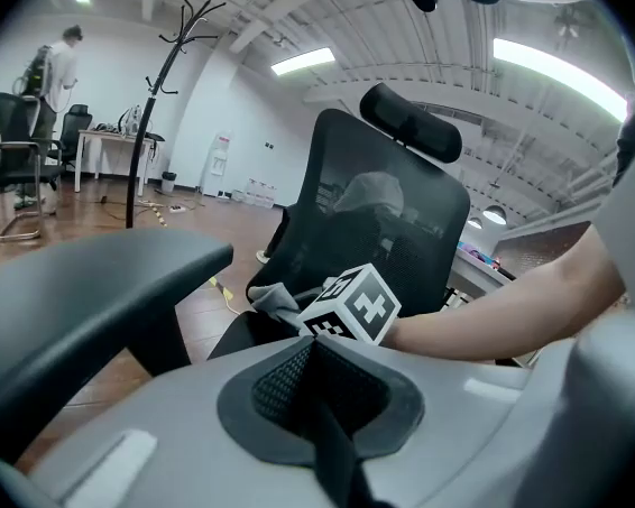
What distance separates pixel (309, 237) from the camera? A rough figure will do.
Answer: approx. 14 inches
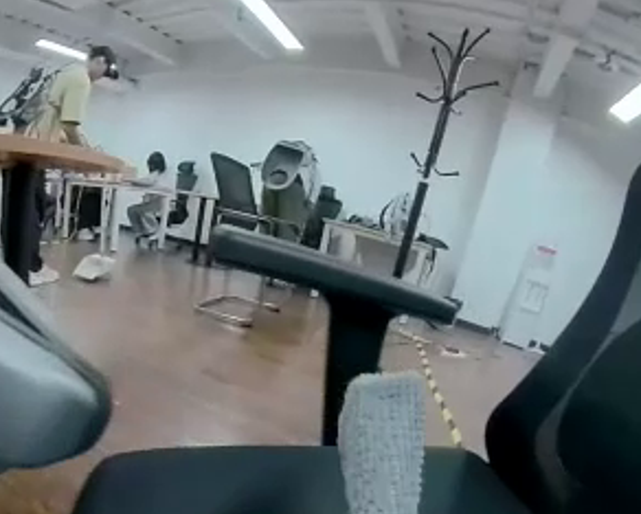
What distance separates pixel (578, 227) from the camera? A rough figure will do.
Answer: approx. 117 inches
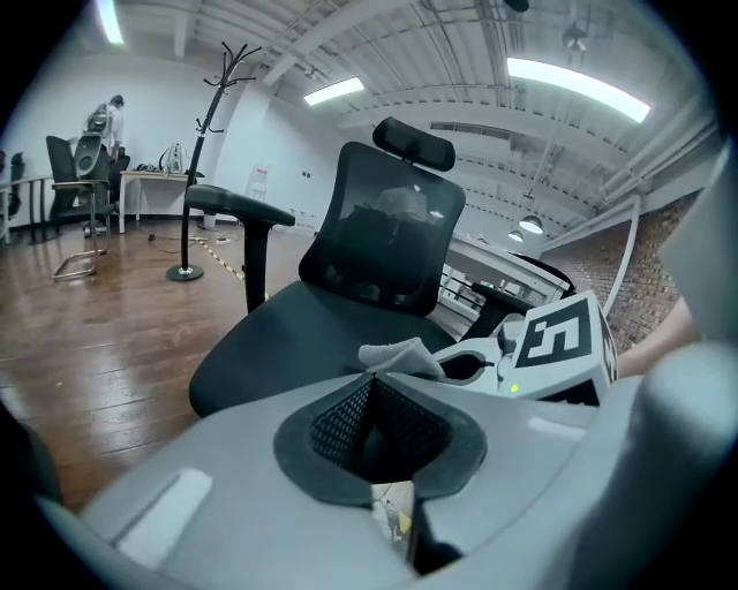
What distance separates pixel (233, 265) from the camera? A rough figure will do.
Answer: approx. 53 inches
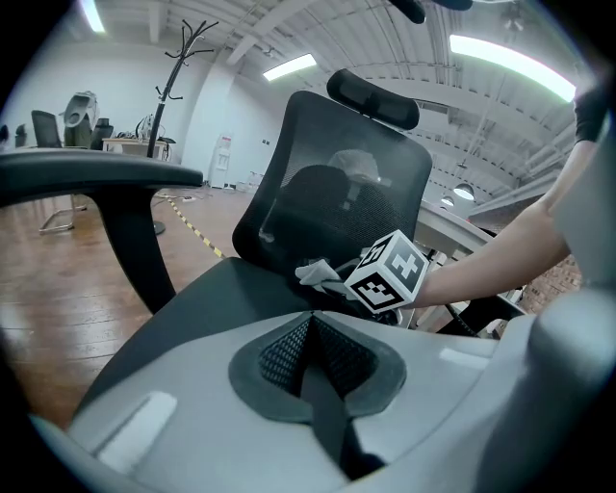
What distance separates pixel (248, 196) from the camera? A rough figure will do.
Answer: approx. 119 inches
